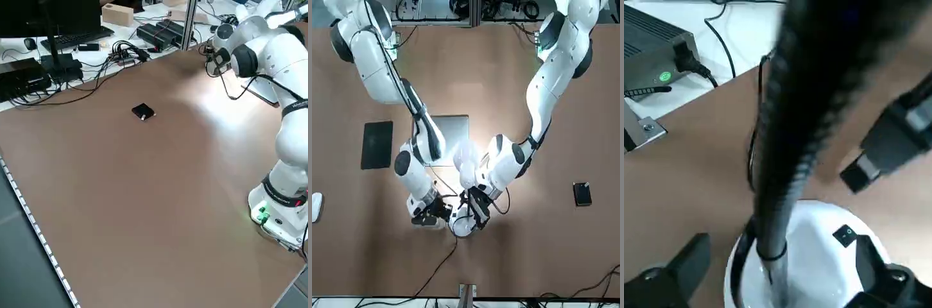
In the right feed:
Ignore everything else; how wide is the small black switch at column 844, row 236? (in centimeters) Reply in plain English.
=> To fit around the small black switch at column 844, row 236, the fingers should spread 1.7 centimeters.
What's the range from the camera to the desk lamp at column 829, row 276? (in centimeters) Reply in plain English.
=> The depth of the desk lamp at column 829, row 276 is 20.2 centimeters.
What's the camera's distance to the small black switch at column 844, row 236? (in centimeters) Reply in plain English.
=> In this image, the depth of the small black switch at column 844, row 236 is roughly 22.1 centimeters.
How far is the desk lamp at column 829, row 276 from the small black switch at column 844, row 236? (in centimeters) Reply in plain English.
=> The direct distance between the desk lamp at column 829, row 276 and the small black switch at column 844, row 236 works out to 3.6 centimeters.
